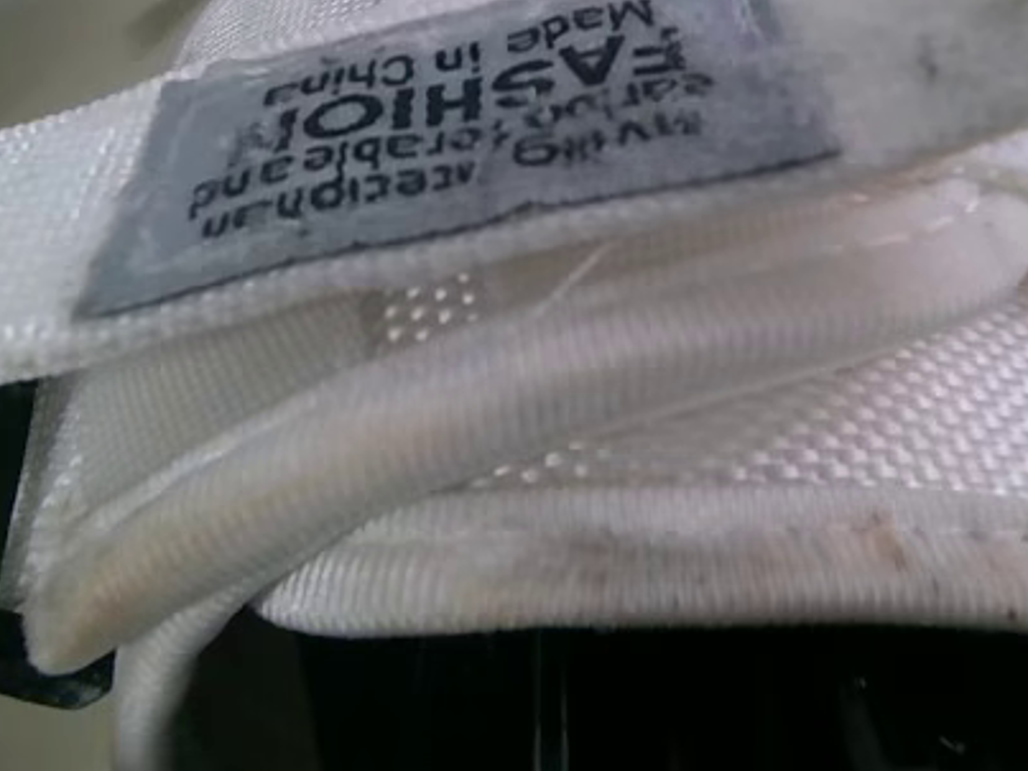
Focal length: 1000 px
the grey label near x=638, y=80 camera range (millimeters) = 60
